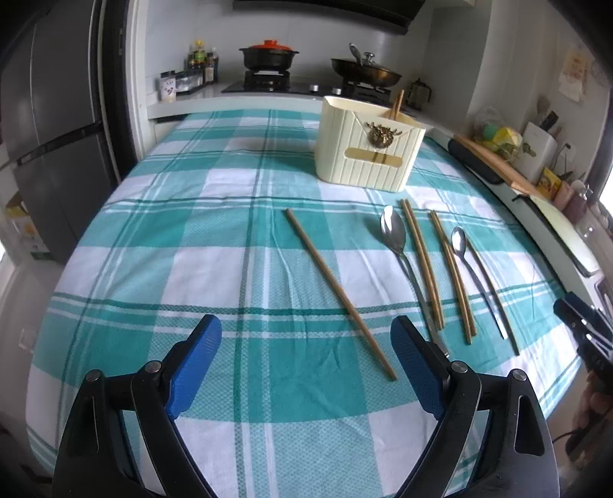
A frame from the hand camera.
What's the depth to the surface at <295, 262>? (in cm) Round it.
25

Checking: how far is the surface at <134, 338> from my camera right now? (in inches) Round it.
6

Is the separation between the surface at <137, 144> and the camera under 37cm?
no

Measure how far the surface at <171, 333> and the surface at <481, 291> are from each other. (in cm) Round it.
36

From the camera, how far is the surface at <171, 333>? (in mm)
172

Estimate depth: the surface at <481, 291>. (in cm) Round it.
25

